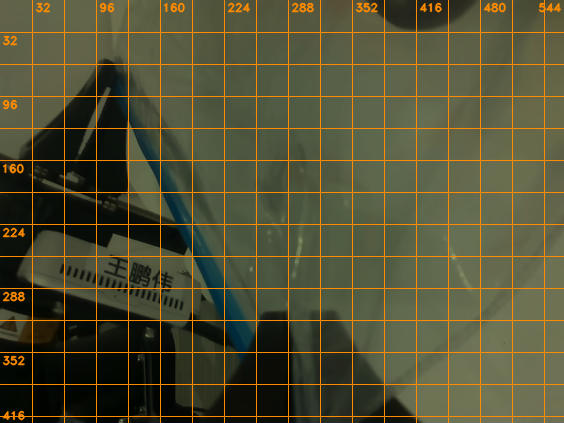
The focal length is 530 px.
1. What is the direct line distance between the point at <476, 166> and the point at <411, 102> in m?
around 0.045 m
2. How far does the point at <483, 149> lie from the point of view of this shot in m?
around 0.217 m
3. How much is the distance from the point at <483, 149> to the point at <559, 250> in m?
around 0.049 m
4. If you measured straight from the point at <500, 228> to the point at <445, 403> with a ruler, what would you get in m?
around 0.087 m
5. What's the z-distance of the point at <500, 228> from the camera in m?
around 0.215 m
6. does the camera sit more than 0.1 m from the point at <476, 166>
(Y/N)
Y
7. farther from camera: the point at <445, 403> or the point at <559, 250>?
the point at <445, 403>
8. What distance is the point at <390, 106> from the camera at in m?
around 0.256 m
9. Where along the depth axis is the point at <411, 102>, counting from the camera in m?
around 0.245 m
